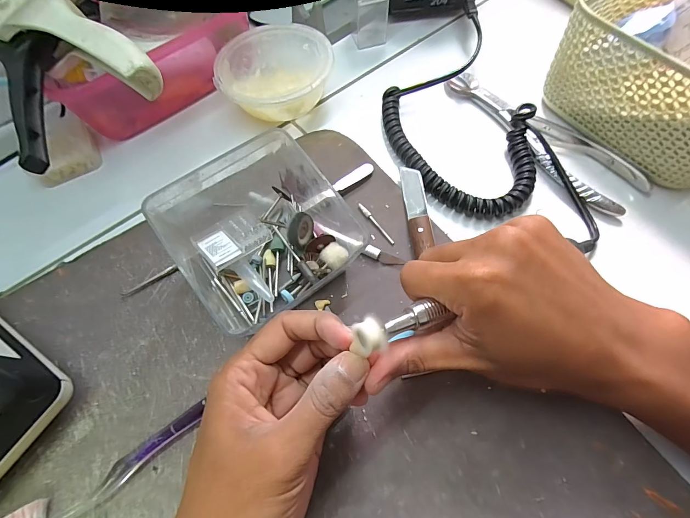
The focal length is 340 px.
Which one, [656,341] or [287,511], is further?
[656,341]

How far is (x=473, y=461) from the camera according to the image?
7.82 inches

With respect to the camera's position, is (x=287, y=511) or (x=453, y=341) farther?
(x=453, y=341)

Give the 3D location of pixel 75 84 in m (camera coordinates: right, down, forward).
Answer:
(-0.217, -0.140, 0.276)

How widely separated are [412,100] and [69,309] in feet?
1.122

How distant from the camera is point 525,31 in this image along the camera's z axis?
0.363m

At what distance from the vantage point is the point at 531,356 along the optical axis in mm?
160

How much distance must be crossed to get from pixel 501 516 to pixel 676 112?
0.914ft

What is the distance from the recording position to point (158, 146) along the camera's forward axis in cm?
31.2

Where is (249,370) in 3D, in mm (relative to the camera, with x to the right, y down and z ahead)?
(-49, 57, 175)

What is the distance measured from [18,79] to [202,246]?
0.553ft

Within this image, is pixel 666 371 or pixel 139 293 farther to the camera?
pixel 139 293

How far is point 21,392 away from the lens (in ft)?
0.585

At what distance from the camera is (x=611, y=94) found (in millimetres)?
257

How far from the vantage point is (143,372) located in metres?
0.226

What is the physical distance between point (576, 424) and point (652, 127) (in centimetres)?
21.5

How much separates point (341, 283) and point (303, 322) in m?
0.076

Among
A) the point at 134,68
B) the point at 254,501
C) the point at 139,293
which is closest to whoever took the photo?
the point at 254,501

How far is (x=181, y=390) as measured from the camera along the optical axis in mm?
221

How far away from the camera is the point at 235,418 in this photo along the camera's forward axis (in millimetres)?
162

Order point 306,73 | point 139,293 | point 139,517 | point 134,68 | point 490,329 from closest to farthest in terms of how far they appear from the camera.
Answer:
point 490,329, point 139,517, point 134,68, point 139,293, point 306,73

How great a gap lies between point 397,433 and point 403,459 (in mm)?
13

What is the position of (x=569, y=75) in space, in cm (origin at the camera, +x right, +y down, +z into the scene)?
(18.1, -14.7, 27.7)
